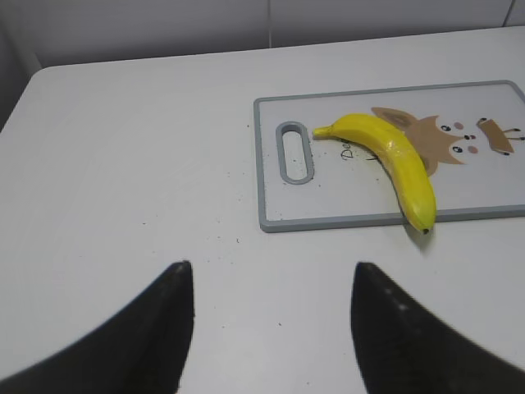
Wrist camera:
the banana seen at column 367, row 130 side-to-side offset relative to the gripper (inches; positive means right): 4.7
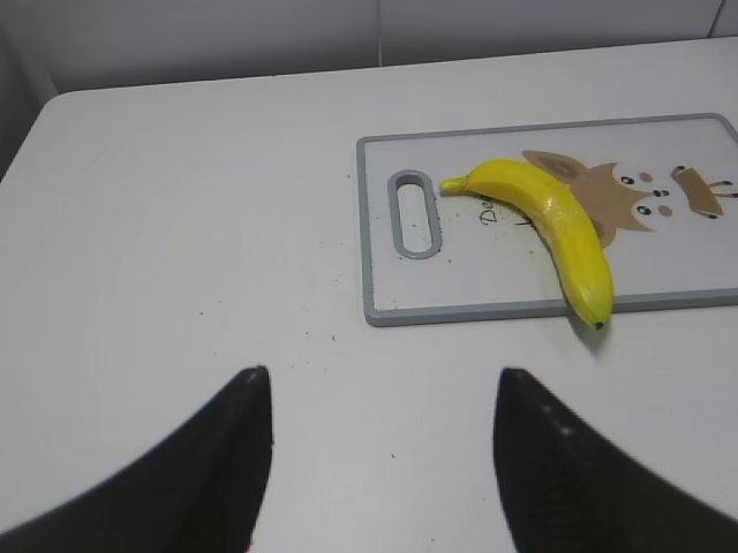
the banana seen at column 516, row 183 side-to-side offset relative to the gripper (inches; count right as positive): 4.7
